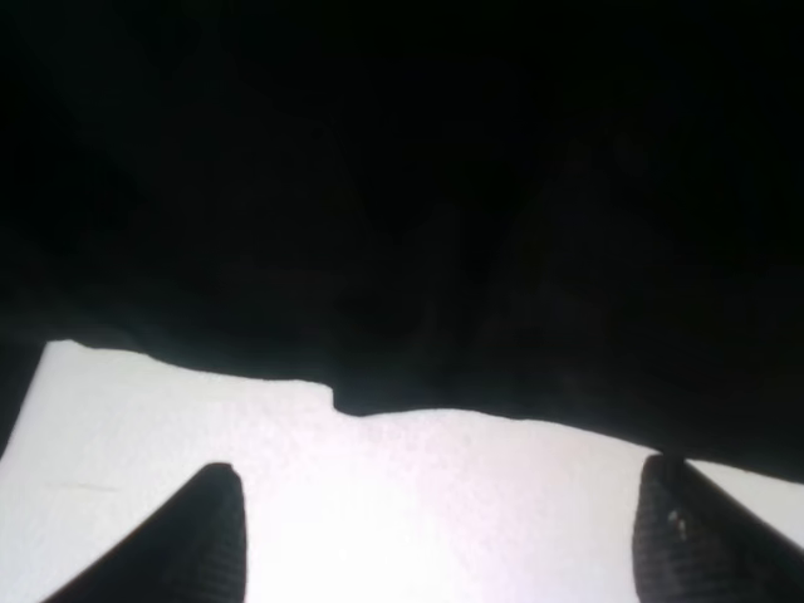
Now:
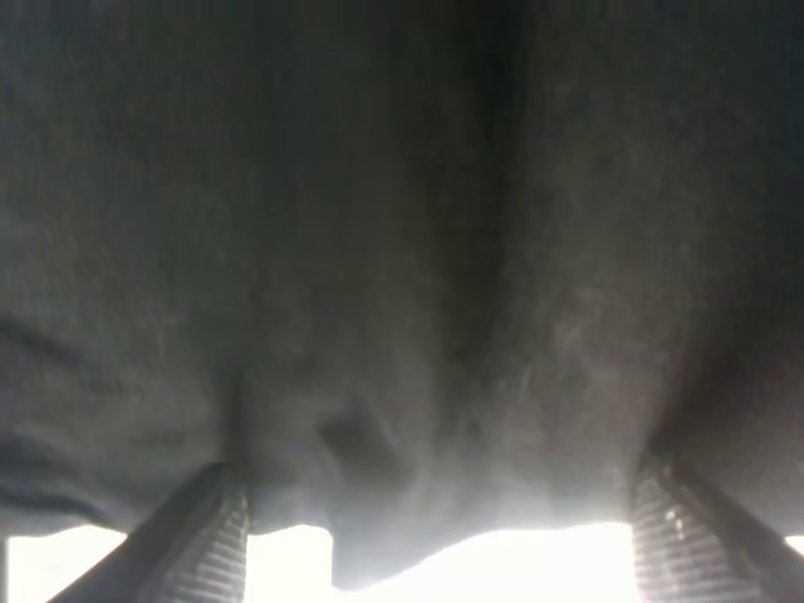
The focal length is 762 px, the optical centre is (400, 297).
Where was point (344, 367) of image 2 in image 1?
[364, 238]
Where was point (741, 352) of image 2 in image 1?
[662, 277]
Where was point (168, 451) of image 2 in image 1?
[200, 286]
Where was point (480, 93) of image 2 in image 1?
[522, 38]
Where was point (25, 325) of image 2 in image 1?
[115, 152]
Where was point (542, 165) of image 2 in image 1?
[553, 101]
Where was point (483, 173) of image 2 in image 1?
[509, 100]
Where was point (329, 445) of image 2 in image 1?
[334, 304]
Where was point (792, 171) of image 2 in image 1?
[721, 142]
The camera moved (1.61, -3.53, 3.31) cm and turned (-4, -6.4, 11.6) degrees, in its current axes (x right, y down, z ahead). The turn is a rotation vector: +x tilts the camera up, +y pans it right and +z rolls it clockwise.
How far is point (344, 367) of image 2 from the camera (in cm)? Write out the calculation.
In image 1: (364, 238)
Lens distortion: small
With the camera's turn undone = (364, 238) rotated by (4, 6.4, -11.6) degrees = (432, 184)
Parallax in y = 184 - 367 = -183 px
Pixels from centre = 184 - 297 = -113 px
Depth = (focal length × move down - pixels from centre × move ahead) / parallax = (762 × (-3.53) - (-113) × 3.31) / (-183) = (-2689.86 - (-374.03)) / (-183) = -2315.83 / (-183) = 12.7 cm
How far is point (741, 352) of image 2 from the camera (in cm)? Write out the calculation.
In image 1: (662, 277)
Lens distortion: small
With the camera's turn undone = (662, 277) rotated by (4, 6.4, -11.6) degrees = (747, 158)
Parallax in y = 158 - 352 = -194 px
Pixels from centre = 158 - 297 = -139 px
Depth = (focal length × move down - pixels from centre × move ahead) / parallax = (762 × (-3.53) - (-139) × 3.31) / (-194) = (-2689.86 - (-460.09)) / (-194) = -2229.77 / (-194) = 11.5 cm
